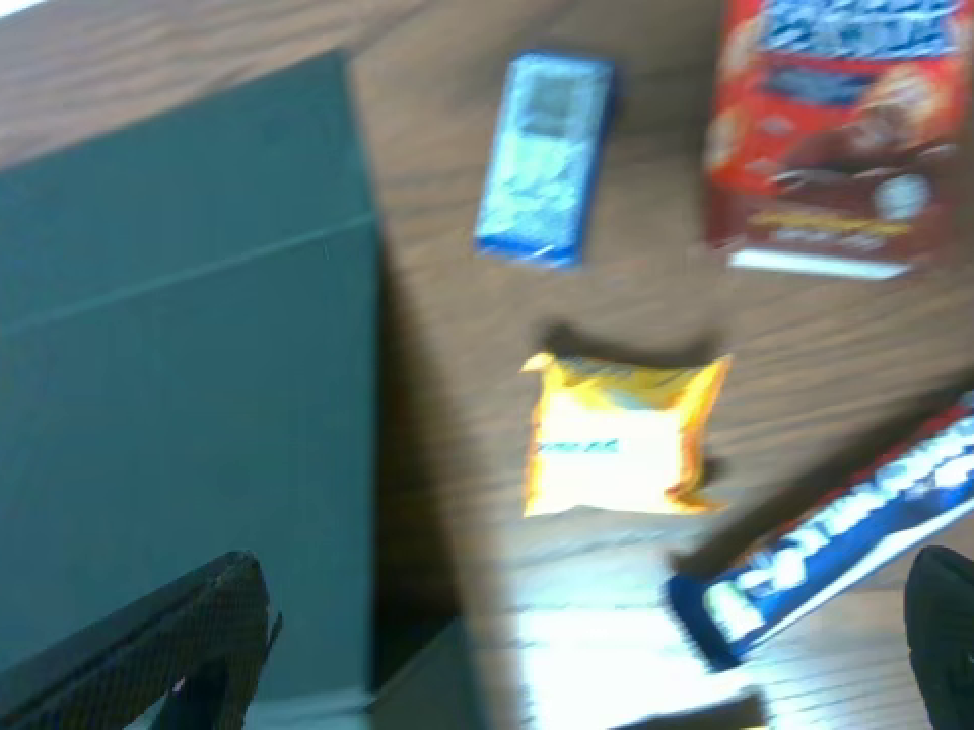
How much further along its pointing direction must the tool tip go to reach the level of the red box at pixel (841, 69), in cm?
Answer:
15.4cm more.
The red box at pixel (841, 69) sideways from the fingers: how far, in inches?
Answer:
About 3.2in right.
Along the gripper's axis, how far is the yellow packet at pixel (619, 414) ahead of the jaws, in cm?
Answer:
Around 12.7cm to go.
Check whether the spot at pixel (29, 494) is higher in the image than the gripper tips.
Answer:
Yes.
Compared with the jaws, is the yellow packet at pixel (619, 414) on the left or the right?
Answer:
Confirmed: right.
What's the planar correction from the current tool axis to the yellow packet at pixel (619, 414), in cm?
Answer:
You'd move 1.4cm right and 3.9cm down.
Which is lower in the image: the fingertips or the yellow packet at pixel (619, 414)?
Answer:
The fingertips are lower in the image.
